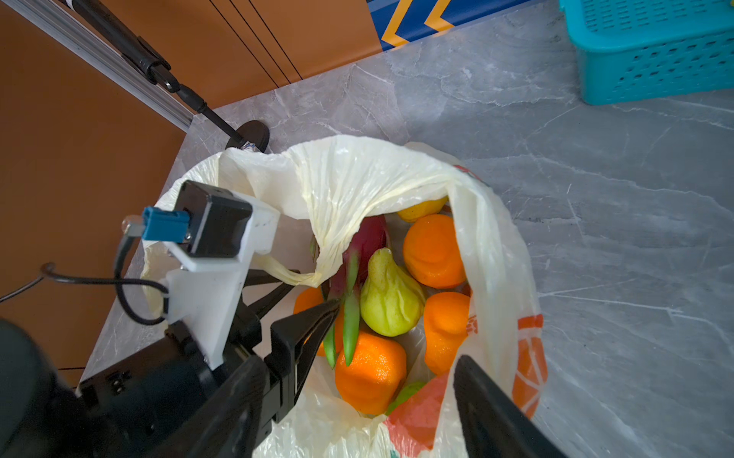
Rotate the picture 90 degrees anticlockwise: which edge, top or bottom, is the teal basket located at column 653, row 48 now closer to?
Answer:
top
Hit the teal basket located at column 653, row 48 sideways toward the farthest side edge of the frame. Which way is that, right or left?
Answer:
left
